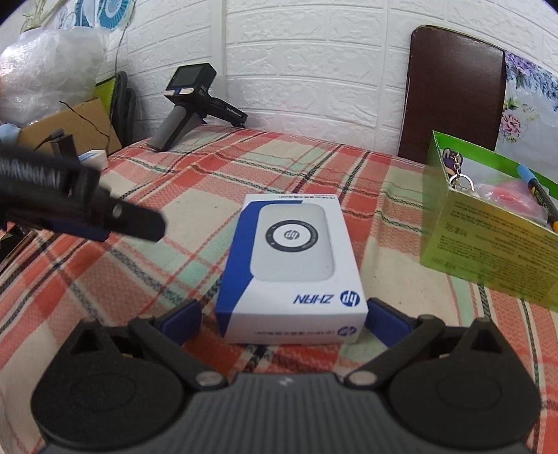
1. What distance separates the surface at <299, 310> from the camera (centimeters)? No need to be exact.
12 centimetres.
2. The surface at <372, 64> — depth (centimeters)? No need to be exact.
35 centimetres.
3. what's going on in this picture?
a black gripper is reaching toward a small box on a table with a plaid cover, with a green box of odds and ends to the right and a white brick wall behind.
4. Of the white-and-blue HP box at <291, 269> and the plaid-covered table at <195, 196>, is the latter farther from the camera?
Yes.
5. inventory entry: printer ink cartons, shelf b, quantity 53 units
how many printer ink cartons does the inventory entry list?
the entry lists 53 units.
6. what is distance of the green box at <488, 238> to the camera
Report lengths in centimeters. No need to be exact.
14 centimetres.
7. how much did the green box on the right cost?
can't tell from the photo
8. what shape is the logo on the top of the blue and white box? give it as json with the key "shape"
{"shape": "circle"}
